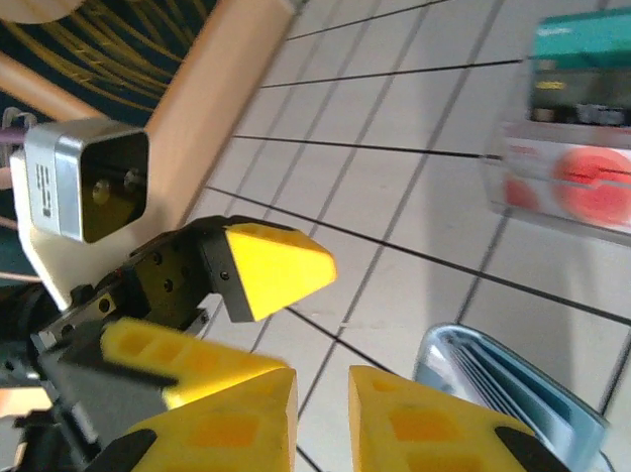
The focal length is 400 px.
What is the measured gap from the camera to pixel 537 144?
261mm

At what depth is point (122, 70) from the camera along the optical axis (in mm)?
644

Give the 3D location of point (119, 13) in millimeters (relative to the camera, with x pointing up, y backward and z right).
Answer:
(351, -625, -309)

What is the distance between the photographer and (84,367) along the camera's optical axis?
0.12 metres

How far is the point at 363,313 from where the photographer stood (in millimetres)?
362

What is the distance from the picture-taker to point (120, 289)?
179 millimetres

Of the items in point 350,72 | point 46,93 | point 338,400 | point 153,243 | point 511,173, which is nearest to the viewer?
point 153,243

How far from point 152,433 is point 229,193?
0.58 meters

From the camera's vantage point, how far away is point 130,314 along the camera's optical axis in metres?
0.18

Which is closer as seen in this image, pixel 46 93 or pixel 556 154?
pixel 556 154

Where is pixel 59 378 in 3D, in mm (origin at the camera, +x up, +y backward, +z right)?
(-47, -128, -84)

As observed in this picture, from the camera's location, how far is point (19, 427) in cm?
36.6

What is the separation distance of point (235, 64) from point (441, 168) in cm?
54.0

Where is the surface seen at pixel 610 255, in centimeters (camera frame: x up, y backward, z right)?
(-1.3, -25.4, 18.8)

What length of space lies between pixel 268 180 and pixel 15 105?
38.4cm

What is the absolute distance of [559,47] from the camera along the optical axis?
269 mm

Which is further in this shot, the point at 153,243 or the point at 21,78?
the point at 21,78

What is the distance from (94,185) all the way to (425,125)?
13.21 inches

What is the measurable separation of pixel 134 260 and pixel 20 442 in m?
0.31

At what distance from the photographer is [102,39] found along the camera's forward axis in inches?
24.35

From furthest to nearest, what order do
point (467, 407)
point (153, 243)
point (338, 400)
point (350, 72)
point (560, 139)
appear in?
point (350, 72) → point (338, 400) → point (560, 139) → point (153, 243) → point (467, 407)

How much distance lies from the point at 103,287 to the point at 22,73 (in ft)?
1.87

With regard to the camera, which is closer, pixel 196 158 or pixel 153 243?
pixel 153 243
